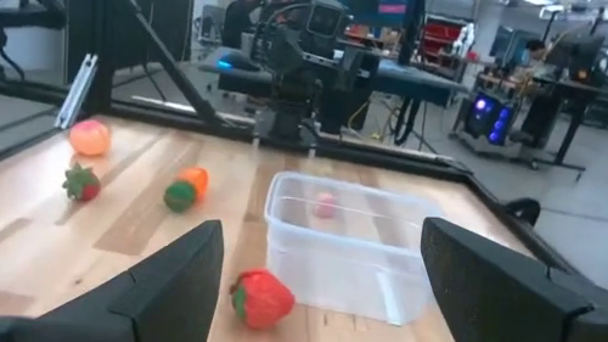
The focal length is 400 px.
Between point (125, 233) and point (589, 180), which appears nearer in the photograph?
point (125, 233)

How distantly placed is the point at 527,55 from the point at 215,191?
466.3cm

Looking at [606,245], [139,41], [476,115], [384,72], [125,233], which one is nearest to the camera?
[125,233]

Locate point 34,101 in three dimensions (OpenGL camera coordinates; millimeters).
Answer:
(-505, 130, -712)

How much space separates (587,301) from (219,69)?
113.6 centimetres

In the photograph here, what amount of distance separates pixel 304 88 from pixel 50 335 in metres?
0.697

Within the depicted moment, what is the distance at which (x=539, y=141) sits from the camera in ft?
13.986

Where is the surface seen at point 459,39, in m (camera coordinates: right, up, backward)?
(1.786, 1.518, -4.625)

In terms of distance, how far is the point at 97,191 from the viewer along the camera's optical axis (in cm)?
45.1

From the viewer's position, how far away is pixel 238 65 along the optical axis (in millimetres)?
1142

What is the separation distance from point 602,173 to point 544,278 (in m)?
5.823

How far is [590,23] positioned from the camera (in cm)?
433.9

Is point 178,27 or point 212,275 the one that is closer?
point 212,275

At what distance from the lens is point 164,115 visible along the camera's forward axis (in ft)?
2.458

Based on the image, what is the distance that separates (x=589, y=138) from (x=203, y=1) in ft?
17.155

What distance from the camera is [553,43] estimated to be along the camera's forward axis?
3994 mm

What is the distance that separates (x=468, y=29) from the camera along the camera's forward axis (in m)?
4.574

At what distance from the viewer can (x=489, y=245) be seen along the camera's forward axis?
0.087 m

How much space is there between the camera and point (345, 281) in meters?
0.343

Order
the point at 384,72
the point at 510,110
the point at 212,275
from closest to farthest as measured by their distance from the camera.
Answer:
the point at 212,275 < the point at 384,72 < the point at 510,110

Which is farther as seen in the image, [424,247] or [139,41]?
[139,41]

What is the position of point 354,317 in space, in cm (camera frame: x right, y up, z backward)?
(4.6, -13.3, -36.5)

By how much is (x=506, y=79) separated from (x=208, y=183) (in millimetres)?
4381
